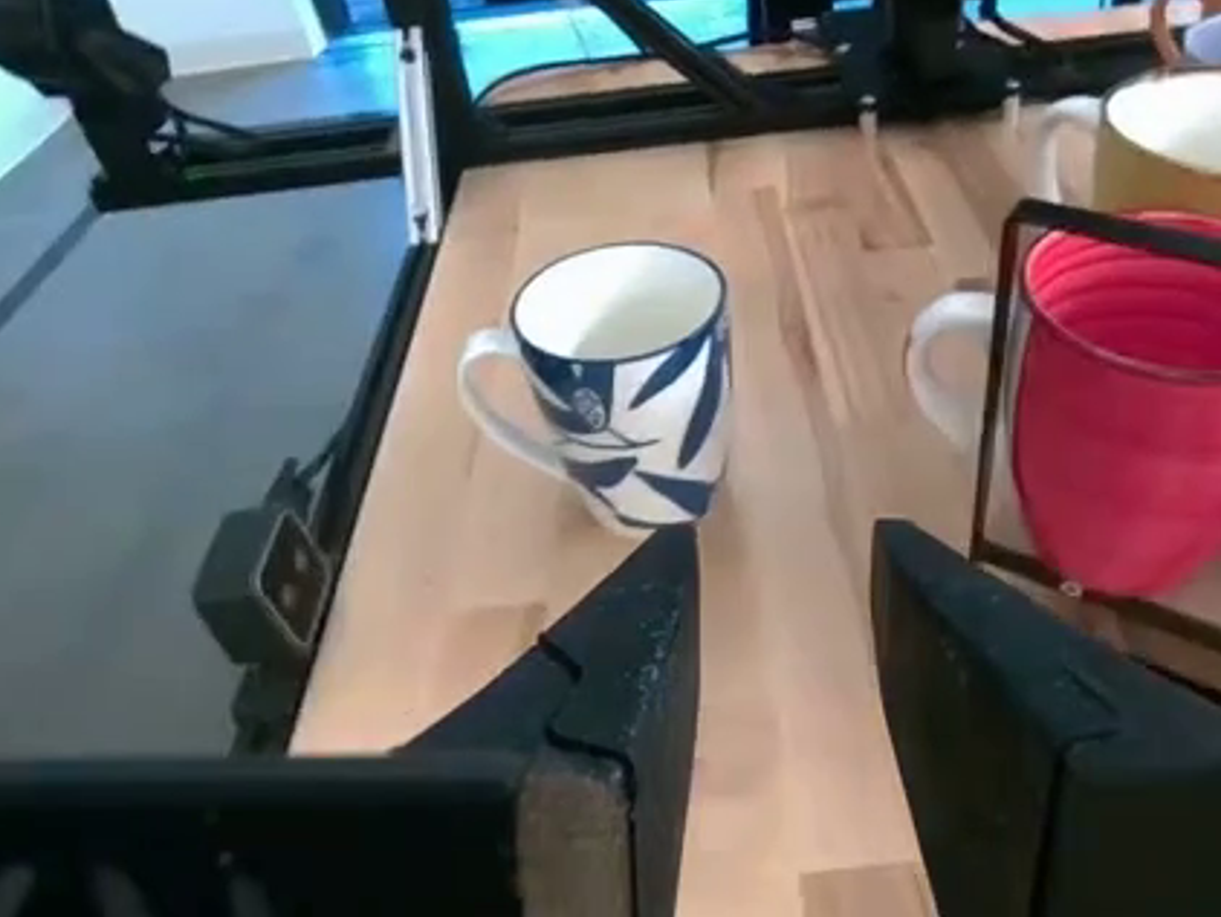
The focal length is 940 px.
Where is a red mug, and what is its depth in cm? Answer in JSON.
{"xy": [1213, 345], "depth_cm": 25.9}
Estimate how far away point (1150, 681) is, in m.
0.07
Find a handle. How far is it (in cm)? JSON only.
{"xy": [493, 342], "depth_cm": 36.2}
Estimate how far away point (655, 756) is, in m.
0.07
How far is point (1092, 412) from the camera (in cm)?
26.1
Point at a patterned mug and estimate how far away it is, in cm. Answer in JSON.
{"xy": [635, 400], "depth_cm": 34.5}
